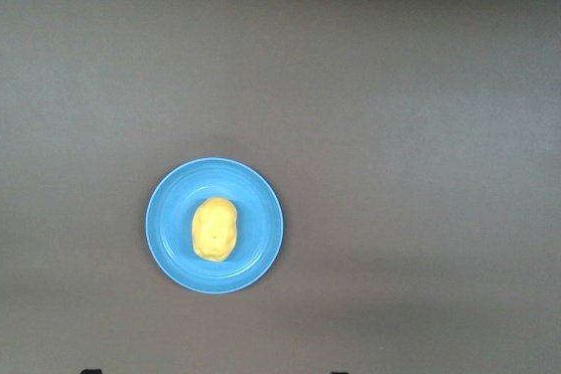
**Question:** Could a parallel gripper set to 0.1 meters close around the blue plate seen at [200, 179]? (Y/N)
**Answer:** N.

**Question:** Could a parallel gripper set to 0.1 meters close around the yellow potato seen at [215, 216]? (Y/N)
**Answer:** Y.

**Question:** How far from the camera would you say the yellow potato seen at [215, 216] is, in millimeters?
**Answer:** ~523 millimeters.

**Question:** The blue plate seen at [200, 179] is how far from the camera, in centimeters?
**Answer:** ~55.8 centimeters.

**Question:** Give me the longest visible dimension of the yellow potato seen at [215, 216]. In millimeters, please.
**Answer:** ~89 millimeters.

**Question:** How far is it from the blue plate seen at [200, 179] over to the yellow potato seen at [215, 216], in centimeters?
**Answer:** ~7.1 centimeters.

